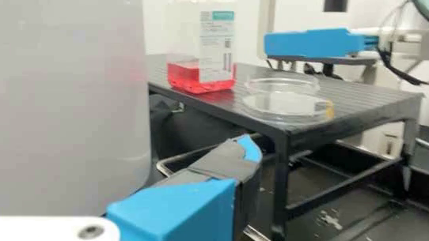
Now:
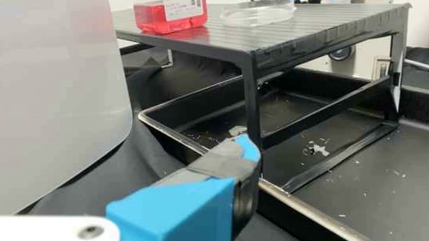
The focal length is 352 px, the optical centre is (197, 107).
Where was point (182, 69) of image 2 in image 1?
[192, 116]
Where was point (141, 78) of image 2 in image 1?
[156, 124]
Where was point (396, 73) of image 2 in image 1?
[407, 154]
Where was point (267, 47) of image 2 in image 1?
[301, 127]
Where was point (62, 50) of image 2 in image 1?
[99, 100]
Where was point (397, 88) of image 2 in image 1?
[407, 168]
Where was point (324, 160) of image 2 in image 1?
[338, 234]
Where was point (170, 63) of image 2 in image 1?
[181, 109]
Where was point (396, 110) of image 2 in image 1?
[405, 189]
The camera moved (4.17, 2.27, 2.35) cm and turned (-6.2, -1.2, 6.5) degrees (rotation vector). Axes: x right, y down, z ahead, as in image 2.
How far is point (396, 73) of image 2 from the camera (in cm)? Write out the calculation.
In image 1: (407, 154)
Lens distortion: too large to triangulate
Estimated depth ≈ 44.2 cm
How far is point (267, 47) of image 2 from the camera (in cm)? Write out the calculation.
In image 1: (301, 127)
Lens distortion: small
Corrected for the turn = (301, 127) rotated by (6.2, 1.2, -6.5) degrees = (309, 77)
Shift in x = 309 - 267 = 42 px
Pixels from centre = 309 - 197 = 112 px
Depth = (focal length * move right - pixels from centre * move ahead) / shift = (352 * 4.17 - 112 * 2.35) / 42 = (1467.84 - 263.2) / 42 = 1204.64 / 42 = 28.7 cm
